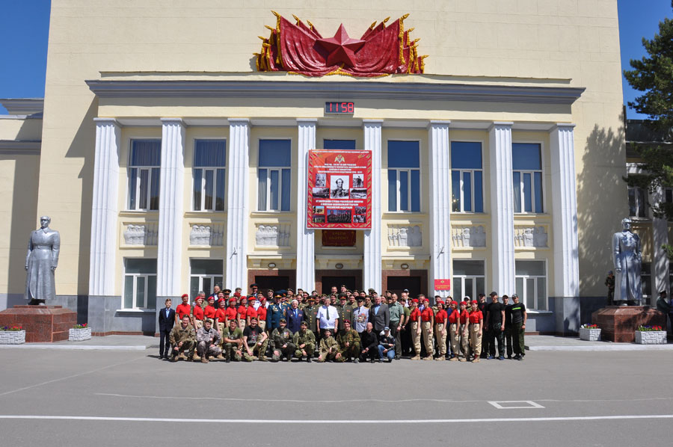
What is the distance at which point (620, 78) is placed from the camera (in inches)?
912

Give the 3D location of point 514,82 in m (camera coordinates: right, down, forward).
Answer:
(6.96, -5.50, 21.83)

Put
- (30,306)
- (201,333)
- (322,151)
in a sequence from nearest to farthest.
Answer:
(201,333), (30,306), (322,151)

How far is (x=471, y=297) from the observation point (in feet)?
71.7

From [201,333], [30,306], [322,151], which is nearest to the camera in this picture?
[201,333]

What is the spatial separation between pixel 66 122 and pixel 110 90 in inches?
102

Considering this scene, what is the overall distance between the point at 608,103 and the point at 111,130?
19.8 m

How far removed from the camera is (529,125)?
22.0 meters

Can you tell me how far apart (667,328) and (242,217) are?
1607cm

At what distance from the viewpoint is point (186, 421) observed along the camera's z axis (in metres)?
7.39

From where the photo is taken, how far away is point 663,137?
894 inches

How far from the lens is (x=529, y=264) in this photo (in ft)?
72.8

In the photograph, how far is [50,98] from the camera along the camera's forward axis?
22.2m

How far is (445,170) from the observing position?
21.4m

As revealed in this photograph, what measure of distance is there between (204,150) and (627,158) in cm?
1770

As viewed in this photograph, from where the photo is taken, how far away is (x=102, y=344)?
17.0 m

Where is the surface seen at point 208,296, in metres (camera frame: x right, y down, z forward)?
(-4.89, 2.78, 21.33)

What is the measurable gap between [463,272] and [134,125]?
14122 mm

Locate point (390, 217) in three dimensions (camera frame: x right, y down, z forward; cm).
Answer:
(210, -25, 2170)

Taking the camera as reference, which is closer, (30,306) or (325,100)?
(30,306)

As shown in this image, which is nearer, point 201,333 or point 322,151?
point 201,333

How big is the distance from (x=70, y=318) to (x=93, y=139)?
7184mm

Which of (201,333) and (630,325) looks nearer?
(201,333)
